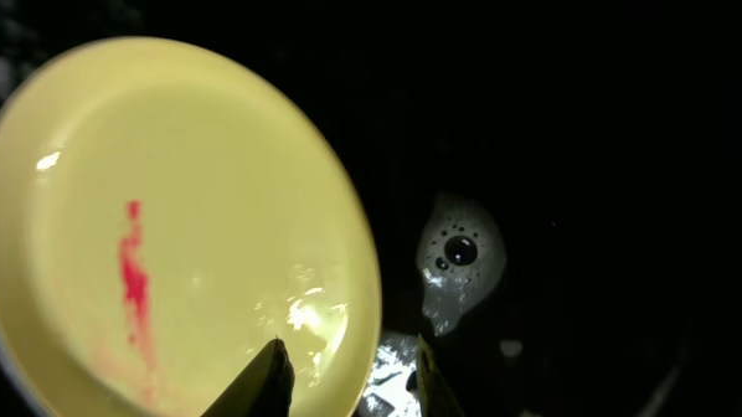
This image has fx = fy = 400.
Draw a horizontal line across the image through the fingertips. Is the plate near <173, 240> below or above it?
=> above
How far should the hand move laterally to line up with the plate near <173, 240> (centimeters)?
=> left by 7.3cm
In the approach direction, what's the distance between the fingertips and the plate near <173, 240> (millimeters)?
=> 82mm
